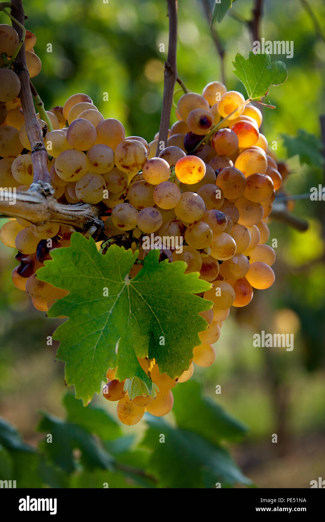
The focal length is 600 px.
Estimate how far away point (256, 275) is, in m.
0.390
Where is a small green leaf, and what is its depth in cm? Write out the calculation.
Position in the image: (121, 314)
Edge pixels: (38, 278), (198, 337)
Size in pixels = √((198 - 38)² + (337 - 278)²) = 171 px
Actual size ≈ 9.6 cm
Distance = focal length · actual size / size in pixels = 600 · 9.6 / 171 = 33.7 cm
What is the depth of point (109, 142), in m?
0.366
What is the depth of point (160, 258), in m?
0.337
